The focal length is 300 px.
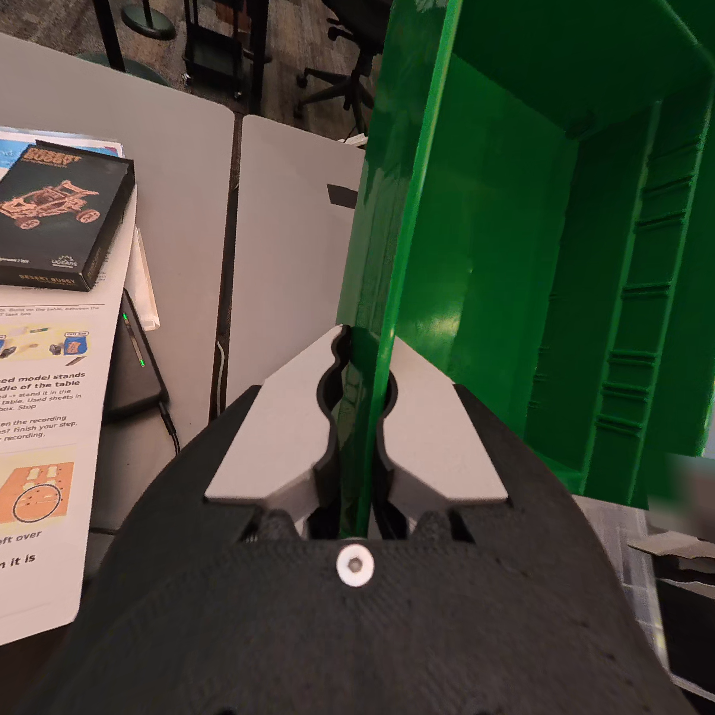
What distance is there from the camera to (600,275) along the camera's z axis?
21.1 cm

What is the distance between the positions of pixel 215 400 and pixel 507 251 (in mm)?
297

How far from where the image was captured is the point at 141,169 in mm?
391

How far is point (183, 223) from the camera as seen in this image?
0.379 m

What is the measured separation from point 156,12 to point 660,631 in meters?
2.886

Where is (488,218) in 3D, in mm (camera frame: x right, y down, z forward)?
(91, -96, 208)

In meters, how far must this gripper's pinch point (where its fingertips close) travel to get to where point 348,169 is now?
0.528

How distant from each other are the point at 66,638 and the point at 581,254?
0.980 ft

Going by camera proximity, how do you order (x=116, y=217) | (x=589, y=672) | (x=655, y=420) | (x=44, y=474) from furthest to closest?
1. (x=116, y=217)
2. (x=44, y=474)
3. (x=655, y=420)
4. (x=589, y=672)

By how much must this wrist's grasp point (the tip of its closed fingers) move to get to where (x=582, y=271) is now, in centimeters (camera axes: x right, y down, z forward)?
(16.5, -4.7, 6.8)

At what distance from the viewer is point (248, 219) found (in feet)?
1.393

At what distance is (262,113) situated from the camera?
1.643 m

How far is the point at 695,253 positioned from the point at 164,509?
0.909 feet

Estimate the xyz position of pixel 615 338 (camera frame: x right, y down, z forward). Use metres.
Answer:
(0.173, -0.013, 0.201)

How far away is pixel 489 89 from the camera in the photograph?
0.200m

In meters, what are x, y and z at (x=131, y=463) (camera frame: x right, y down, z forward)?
(-0.194, 0.091, 0.257)

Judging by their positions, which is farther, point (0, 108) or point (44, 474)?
point (0, 108)

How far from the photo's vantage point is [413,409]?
8.5 centimetres

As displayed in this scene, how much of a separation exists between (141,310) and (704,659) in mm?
796

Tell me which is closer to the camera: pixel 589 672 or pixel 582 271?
pixel 589 672

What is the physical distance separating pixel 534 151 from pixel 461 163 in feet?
0.219

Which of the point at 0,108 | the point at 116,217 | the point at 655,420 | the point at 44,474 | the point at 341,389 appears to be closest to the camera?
the point at 341,389

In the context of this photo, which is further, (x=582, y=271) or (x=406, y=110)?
(x=582, y=271)

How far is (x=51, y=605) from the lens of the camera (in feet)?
0.578

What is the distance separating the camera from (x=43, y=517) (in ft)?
0.631

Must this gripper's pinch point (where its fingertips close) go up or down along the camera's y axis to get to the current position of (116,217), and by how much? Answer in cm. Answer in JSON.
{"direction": "up", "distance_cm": 13.7}

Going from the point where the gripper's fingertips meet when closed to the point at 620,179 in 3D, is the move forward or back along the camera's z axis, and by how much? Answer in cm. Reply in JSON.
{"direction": "forward", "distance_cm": 5.6}
